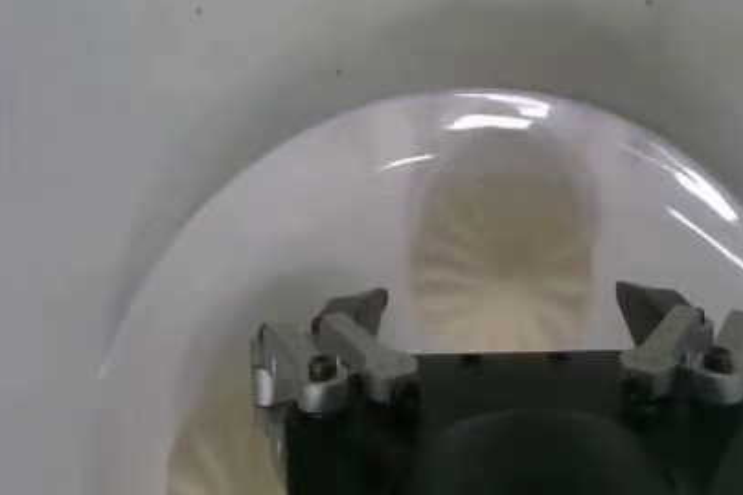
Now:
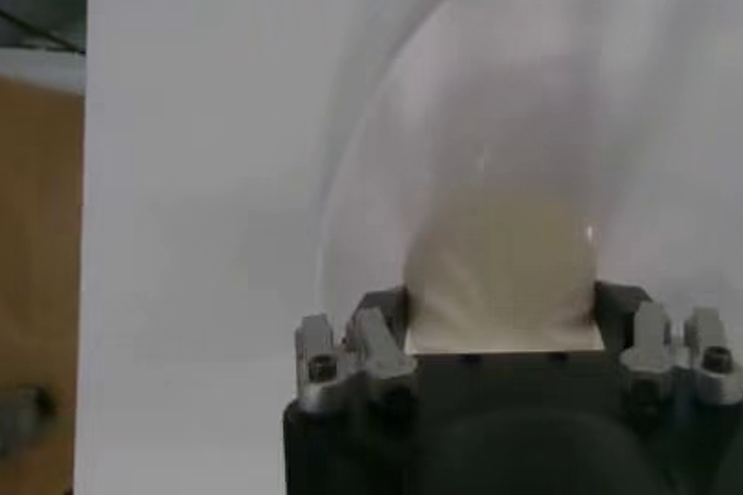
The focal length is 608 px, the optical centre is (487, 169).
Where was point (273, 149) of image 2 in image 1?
[55, 332]
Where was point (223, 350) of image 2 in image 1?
out of view
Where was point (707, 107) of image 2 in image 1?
[476, 277]
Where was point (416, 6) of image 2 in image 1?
[202, 189]
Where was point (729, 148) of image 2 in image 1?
[499, 313]
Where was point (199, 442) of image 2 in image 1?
out of view
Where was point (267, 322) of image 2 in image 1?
out of view
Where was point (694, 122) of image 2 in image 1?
[465, 291]
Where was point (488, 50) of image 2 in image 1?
[263, 236]
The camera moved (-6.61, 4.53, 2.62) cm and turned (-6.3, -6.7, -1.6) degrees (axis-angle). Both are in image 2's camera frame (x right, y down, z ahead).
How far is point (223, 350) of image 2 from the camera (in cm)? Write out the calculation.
Match in image 1: out of view, so can't triangulate
Estimated depth ≈ 26.9 cm
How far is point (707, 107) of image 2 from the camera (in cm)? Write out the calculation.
Match in image 1: (476, 277)
Lens distortion: small
Without the rotation = (476, 277) rotated by (6.3, 6.7, 1.6) degrees = (545, 210)
Parallax in x = 545 - 707 = -162 px
Pixels from centre = 545 - 487 = 58 px
Depth = (focal length × move right - pixels from centre × move ahead) / parallax = (608 × (-6.61) - 58 × 2.62) / (-162) = (-4018.88 - 151.96) / (-162) = -4170.84 / (-162) = 25.7 cm
